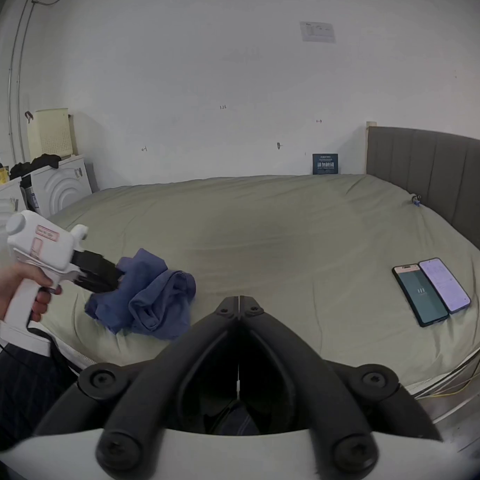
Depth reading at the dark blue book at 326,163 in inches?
47.5
